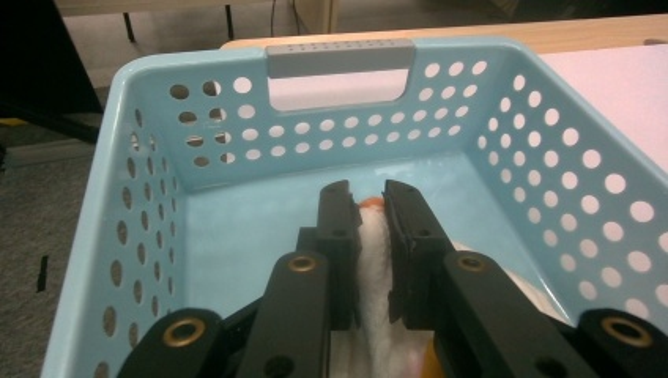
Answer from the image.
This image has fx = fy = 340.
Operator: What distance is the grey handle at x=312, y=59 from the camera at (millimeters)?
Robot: 171 millimeters
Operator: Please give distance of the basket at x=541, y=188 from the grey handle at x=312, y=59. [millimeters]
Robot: 141 millimeters
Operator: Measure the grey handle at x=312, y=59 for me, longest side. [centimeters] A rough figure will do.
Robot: 8 centimeters
